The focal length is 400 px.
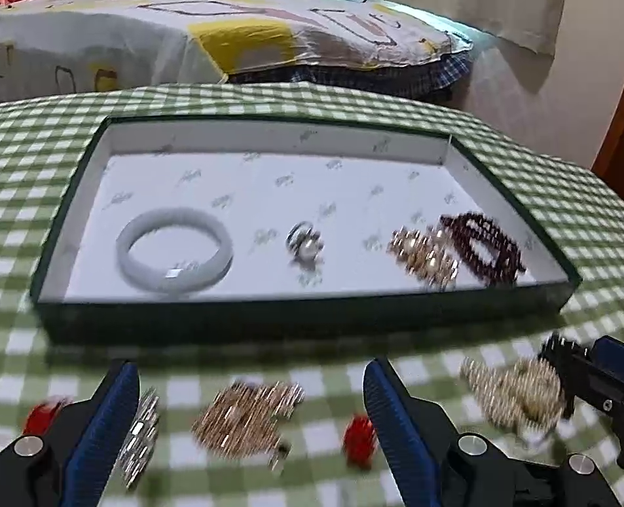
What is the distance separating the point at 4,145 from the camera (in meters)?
0.309

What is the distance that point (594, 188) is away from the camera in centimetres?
51.8

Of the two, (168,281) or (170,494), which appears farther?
(168,281)

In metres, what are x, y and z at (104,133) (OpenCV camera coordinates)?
(-0.168, -0.101, 0.292)

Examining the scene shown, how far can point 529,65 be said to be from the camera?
1418 mm

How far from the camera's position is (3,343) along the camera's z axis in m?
0.159

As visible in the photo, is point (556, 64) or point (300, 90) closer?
point (300, 90)

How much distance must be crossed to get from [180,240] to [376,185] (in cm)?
17.6

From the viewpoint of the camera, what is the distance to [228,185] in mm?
301

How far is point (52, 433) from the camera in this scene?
0.069 m

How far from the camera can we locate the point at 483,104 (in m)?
1.619

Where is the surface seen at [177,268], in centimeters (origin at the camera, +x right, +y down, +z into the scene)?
(-7.5, 0.9, 21.9)

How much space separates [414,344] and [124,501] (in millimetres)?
165

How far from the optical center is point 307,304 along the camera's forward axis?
0.180 metres

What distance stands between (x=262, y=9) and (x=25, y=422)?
0.918m

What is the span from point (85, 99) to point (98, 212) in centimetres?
25.4

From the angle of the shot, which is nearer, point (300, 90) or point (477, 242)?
point (477, 242)
